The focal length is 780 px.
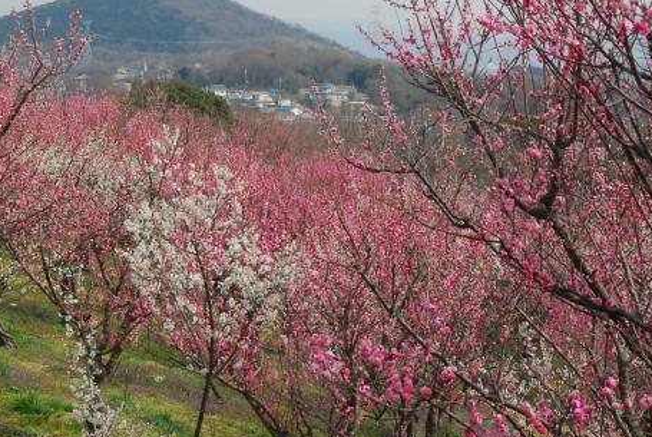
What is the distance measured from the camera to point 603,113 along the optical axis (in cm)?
376

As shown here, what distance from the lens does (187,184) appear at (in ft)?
40.2

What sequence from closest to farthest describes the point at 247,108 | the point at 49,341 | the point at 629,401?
the point at 629,401 < the point at 49,341 < the point at 247,108

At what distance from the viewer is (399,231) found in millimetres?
10479

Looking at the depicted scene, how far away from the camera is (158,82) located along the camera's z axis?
5028cm

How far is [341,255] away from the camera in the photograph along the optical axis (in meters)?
13.8

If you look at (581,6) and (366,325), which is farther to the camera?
(366,325)

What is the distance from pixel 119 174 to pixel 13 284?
12.7ft

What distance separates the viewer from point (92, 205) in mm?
16940

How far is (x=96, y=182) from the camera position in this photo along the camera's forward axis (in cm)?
2063

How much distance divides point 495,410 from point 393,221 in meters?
7.60

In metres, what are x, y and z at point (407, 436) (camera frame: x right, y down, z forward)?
(1.24, 3.31, 12.03)

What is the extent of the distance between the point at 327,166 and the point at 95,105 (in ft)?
39.3

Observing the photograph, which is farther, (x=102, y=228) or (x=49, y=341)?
(x=49, y=341)

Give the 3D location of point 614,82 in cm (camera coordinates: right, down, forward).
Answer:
(143, -68, 393)

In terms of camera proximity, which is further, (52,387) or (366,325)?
(52,387)

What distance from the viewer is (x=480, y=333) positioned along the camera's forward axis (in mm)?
13930

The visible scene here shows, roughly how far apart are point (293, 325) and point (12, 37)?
6.38 metres

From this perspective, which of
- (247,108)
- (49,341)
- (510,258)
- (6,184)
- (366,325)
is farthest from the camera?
(247,108)

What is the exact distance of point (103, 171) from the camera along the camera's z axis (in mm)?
21862

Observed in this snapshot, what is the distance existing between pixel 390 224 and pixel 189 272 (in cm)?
291

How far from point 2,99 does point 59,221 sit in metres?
4.01

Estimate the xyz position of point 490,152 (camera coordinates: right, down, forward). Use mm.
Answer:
(872, -351, 4164)
